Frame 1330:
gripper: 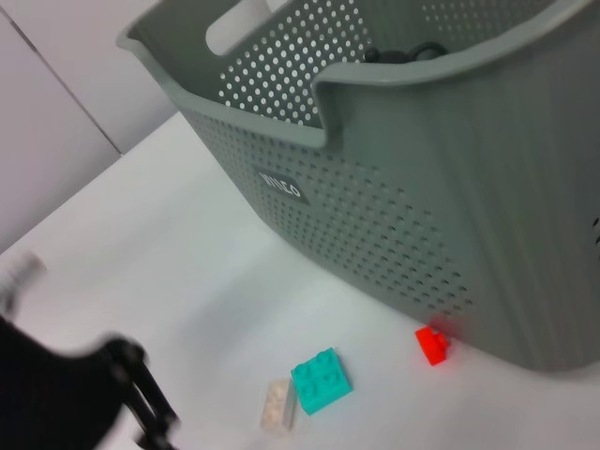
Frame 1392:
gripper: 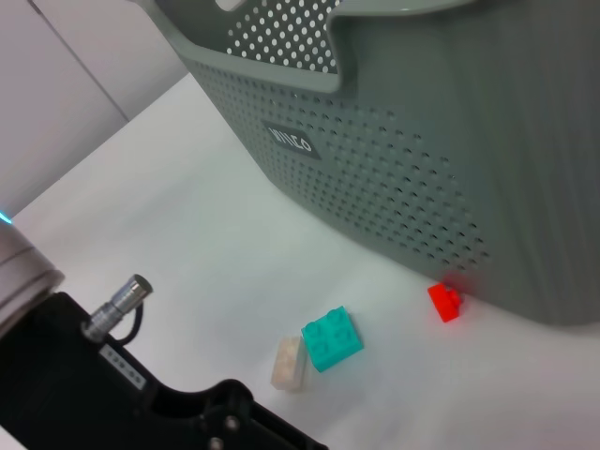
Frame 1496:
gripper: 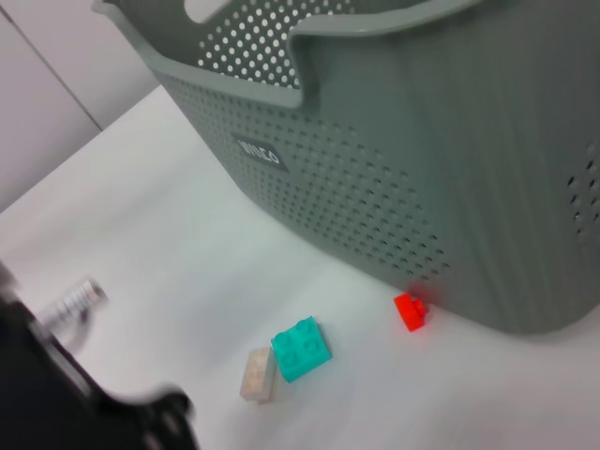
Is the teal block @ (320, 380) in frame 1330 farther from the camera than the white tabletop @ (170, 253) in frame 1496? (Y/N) N
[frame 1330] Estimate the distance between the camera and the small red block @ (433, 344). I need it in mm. 327mm
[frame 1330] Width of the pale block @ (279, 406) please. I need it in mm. 21mm
